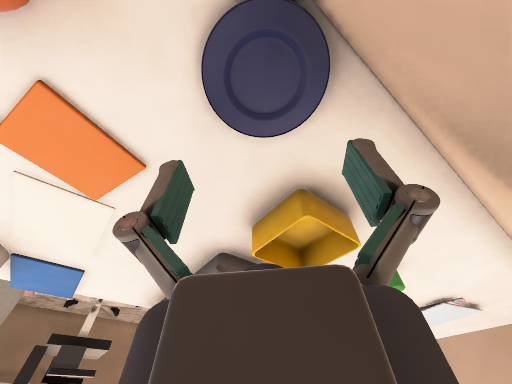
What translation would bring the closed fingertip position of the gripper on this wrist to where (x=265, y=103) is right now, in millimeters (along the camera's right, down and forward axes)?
(2, -49, 26)

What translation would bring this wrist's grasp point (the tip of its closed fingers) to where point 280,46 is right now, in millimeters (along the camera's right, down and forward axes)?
(10, -75, 2)

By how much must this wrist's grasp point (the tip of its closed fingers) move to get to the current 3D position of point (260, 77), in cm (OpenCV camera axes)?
(-0.2, -6.2, 1.4)

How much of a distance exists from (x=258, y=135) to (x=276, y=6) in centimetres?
8.0

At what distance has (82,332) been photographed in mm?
1961

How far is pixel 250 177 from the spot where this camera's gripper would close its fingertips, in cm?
8.3

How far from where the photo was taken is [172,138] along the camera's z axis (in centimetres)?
18.5

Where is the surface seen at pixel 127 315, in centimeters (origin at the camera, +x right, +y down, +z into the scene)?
(-164.5, 158.1, 278.4)

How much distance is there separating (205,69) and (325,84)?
0.268 ft

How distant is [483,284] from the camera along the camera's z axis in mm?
411

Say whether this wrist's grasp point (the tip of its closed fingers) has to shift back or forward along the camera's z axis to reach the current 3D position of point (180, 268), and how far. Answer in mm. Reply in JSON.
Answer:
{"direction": "back", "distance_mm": 57}

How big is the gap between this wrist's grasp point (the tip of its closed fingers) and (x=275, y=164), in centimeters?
7.3

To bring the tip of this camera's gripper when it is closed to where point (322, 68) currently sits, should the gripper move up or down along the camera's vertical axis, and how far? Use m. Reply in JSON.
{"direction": "up", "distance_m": 0.065}

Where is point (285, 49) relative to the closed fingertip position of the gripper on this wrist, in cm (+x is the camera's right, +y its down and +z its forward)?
(1.3, -7.4, 0.3)

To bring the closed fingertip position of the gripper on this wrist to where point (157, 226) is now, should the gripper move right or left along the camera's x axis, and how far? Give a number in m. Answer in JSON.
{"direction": "left", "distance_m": 0.055}

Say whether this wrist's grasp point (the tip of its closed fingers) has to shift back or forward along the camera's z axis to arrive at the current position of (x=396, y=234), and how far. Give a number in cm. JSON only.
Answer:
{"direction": "back", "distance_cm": 5.8}

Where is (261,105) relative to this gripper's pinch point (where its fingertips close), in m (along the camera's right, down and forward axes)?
(-0.001, -0.048, 0.027)

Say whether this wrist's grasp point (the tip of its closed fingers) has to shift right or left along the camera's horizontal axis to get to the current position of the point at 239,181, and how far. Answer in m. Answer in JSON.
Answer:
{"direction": "left", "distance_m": 0.022}

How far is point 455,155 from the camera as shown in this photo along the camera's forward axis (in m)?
0.144

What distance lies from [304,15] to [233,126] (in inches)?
3.21
